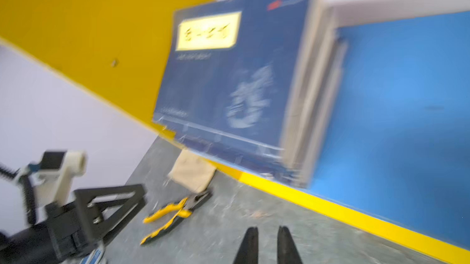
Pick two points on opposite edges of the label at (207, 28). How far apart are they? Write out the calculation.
Real size ≈ 3.6 cm
Edges: (207, 16), (209, 49)
Apparent size = √((209 - 207)² + (49 - 16)²) = 33 px
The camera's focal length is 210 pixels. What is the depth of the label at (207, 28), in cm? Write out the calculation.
Depth = focal length × real size / apparent size = 210 × 3.6 / 33 = 22.9 cm
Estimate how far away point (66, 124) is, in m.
0.490
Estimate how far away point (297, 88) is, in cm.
15.8
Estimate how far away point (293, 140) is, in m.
0.161
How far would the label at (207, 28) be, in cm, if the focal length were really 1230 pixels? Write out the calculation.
Depth = focal length × real size / apparent size = 1230 × 3.6 / 33 = 134.2 cm
